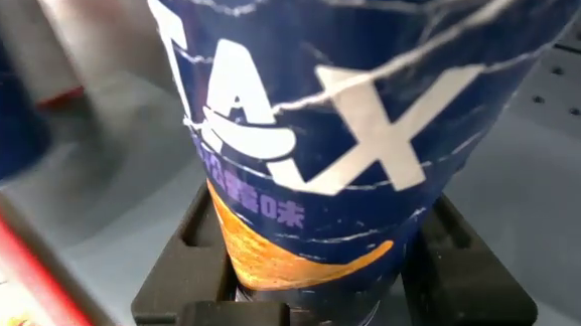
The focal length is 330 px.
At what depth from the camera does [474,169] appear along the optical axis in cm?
25.2

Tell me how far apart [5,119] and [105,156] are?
0.112m

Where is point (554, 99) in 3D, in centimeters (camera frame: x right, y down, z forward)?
(21.6, -5.2, 26.6)

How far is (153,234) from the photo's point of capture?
0.660ft

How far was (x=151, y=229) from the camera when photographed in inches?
8.02

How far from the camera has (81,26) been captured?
1.264 feet

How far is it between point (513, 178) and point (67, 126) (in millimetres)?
358

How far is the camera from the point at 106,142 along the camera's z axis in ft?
0.854

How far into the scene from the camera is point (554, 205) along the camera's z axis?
9.10 inches

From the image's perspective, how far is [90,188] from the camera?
228 millimetres

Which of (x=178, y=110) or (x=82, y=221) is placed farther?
(x=178, y=110)

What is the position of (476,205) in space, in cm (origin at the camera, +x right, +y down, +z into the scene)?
(13.0, 3.0, 22.8)

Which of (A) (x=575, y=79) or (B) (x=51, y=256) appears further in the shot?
(A) (x=575, y=79)

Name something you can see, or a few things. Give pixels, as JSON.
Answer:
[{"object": "tube", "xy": [343, 128]}]

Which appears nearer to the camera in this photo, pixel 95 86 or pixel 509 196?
pixel 509 196

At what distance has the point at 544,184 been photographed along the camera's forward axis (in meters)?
0.244

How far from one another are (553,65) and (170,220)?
1.008ft
